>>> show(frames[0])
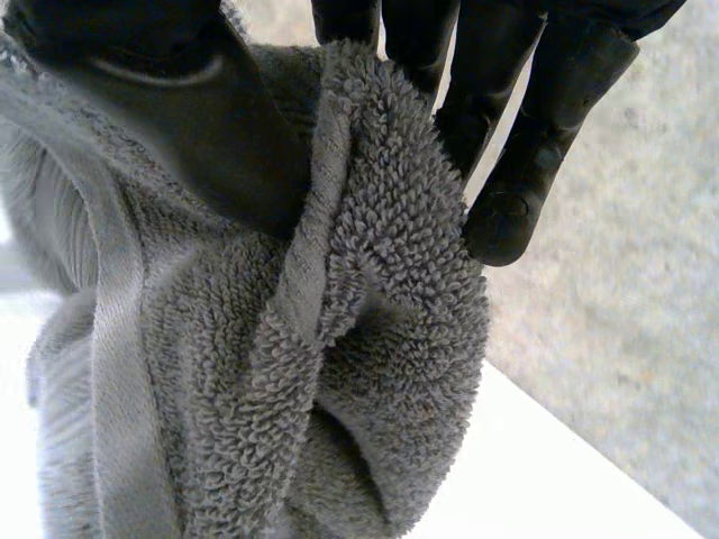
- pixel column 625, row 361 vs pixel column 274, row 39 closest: Pixel column 625, row 361.
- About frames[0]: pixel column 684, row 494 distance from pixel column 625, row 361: 18.5 centimeters.
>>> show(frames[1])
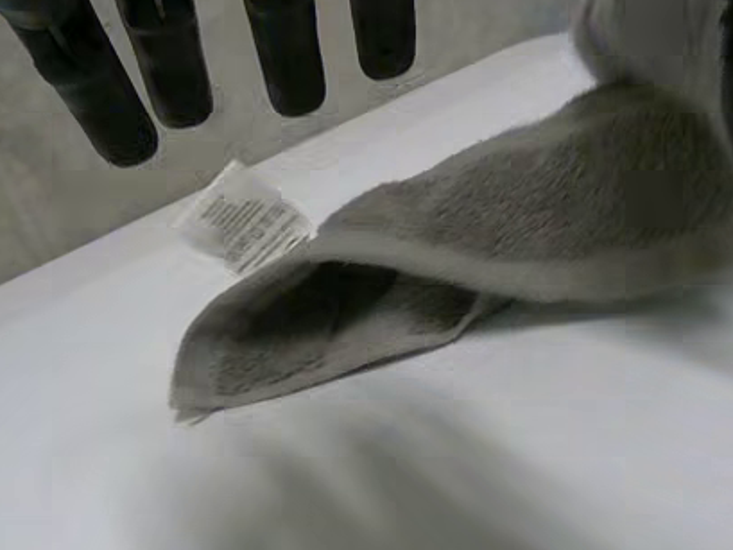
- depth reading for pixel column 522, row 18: 93.6 centimeters.
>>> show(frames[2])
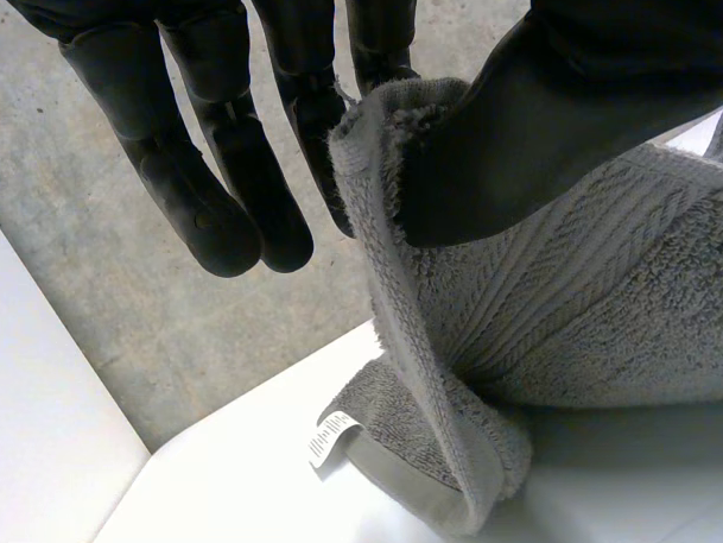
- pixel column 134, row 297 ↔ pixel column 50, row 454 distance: 22.3 centimeters.
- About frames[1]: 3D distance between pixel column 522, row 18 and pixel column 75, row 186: 60.0 centimeters.
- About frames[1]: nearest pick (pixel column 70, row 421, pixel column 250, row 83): Pixel column 70, row 421.
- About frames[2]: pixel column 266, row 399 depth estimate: 59.4 centimeters.
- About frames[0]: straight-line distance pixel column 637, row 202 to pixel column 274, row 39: 70.3 centimeters.
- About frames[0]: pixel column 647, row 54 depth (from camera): 56.2 centimeters.
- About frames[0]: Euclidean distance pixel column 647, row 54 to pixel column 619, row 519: 58.2 centimeters.
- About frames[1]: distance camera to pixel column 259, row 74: 75.6 centimeters.
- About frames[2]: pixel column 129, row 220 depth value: 63.1 centimeters.
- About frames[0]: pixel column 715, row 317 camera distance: 54.9 centimeters.
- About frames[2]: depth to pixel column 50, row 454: 47.8 centimeters.
